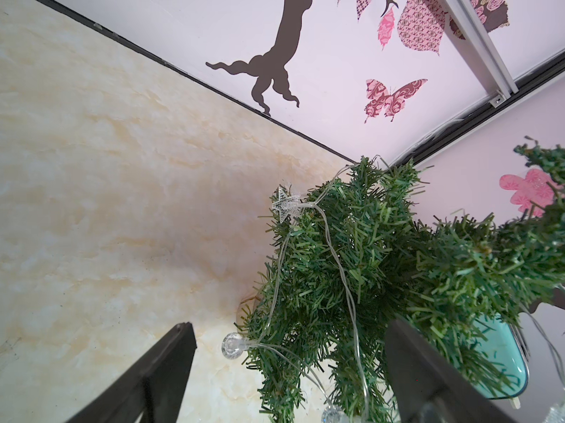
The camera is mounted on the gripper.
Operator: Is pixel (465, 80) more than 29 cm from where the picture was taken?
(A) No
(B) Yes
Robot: (B)
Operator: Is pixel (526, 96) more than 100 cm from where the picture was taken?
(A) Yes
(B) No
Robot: (B)
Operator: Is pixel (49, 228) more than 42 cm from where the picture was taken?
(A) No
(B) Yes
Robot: (A)
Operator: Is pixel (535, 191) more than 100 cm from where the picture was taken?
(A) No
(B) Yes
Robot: (A)
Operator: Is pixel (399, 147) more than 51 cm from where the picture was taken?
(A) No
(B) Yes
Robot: (B)
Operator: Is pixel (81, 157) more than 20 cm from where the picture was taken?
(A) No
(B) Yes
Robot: (B)
